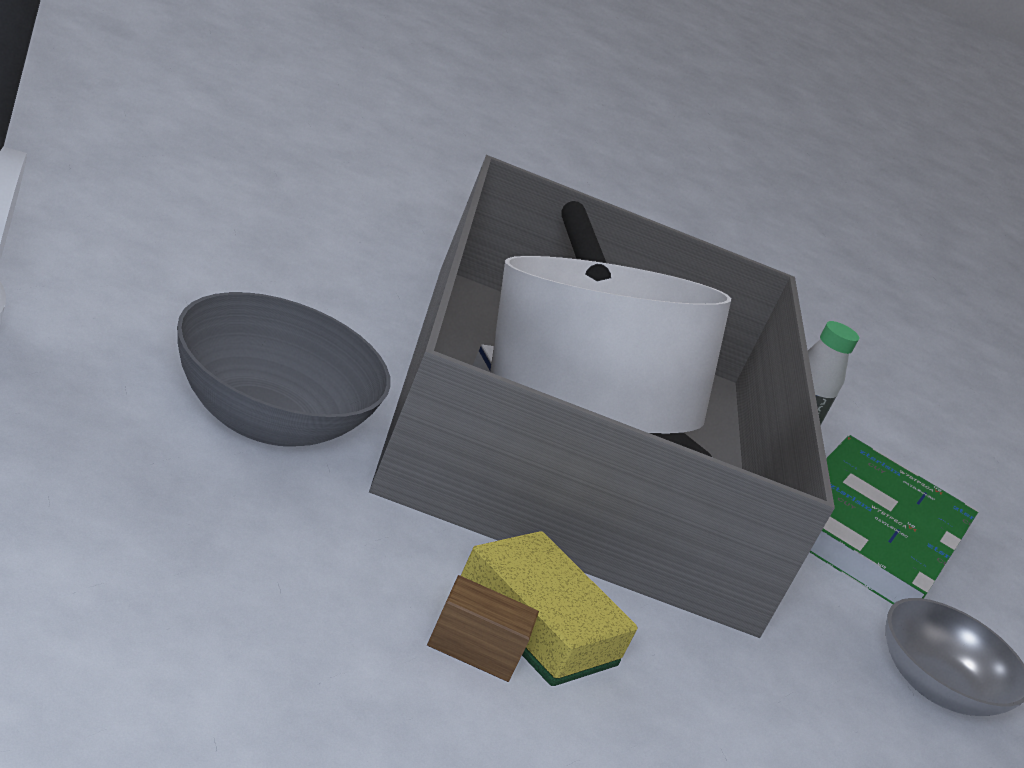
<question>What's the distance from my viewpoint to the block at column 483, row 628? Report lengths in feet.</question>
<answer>The photo places the block at column 483, row 628 at a depth of 3.3 feet.</answer>
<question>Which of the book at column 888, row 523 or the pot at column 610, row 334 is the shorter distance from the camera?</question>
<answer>Comparing the book at column 888, row 523 and the pot at column 610, row 334, the smaller distance from the camera belongs to the pot.</answer>
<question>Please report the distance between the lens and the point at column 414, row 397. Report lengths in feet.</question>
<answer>From where the picture was taken, the point at column 414, row 397 is about 3.6 feet away.</answer>
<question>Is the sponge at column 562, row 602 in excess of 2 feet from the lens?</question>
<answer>yes</answer>
